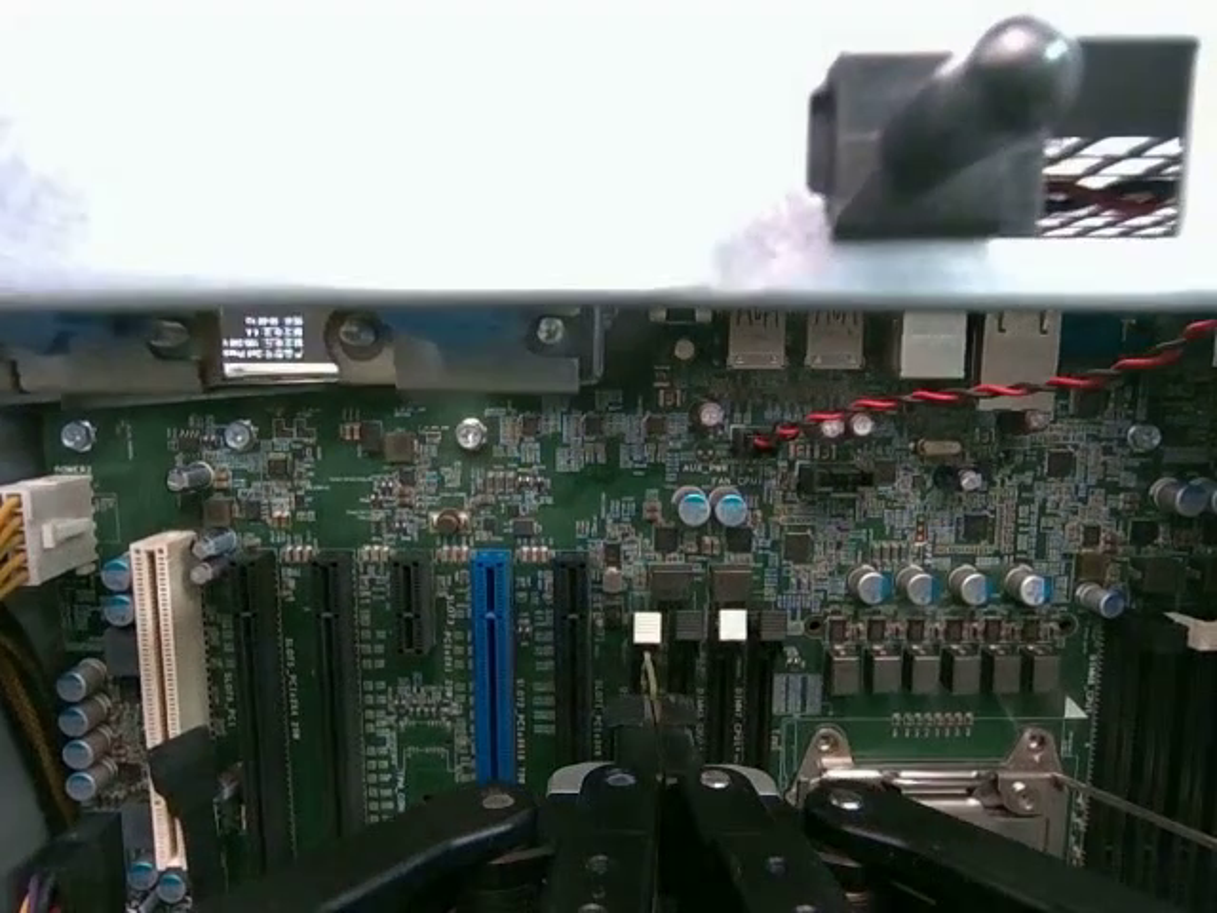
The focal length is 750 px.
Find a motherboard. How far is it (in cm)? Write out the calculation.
Location: (438, 579)
Edge pixels: (69, 649), (1195, 518)
Size in pixels = √((1195 − 69)² + (649 − 518)²) = 1134 px
Actual size ≈ 29.8 cm
Distance from the camera = focal length × actual size ÷ size in pixels = 750 × 29.8 ÷ 1134 = 19.7 cm
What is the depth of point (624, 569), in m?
0.19
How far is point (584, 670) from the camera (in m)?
0.19
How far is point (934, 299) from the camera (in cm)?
4.0
